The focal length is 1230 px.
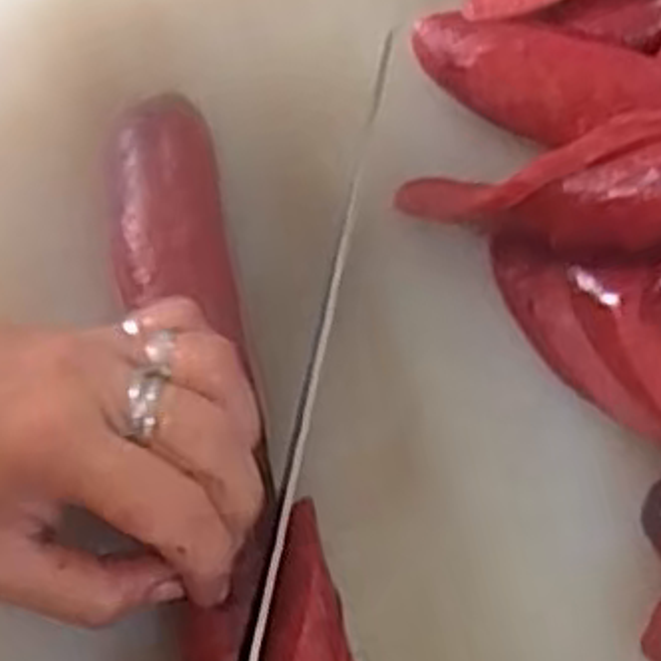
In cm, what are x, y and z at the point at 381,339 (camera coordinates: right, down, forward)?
(1.6, 0.3, 40.8)

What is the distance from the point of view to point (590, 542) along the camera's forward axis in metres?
0.386

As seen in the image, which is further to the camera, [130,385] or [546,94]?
[546,94]

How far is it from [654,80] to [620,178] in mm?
46

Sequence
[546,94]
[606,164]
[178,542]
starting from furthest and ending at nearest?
[546,94]
[606,164]
[178,542]

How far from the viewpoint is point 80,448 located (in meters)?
0.307

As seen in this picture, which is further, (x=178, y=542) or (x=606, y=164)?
(x=606, y=164)

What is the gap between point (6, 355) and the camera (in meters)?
0.325

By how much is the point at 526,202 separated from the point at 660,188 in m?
0.041

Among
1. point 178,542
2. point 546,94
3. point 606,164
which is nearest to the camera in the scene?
point 178,542

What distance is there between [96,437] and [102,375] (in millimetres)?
17

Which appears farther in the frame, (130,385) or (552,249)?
(552,249)

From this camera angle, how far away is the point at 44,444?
30.8cm

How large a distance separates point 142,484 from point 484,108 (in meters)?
0.206

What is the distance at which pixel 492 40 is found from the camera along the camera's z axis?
435mm

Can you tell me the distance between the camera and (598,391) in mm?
407

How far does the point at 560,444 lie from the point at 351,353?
7.3cm

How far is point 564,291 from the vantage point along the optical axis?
1.367ft

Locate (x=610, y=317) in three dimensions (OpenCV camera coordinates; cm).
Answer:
(9.1, -0.4, 41.4)

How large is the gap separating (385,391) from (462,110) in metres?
0.109

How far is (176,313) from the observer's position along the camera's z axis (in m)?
0.341

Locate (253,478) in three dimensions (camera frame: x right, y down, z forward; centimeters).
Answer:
(-2.1, 4.0, 33.2)

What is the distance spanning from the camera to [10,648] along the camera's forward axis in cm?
36.8
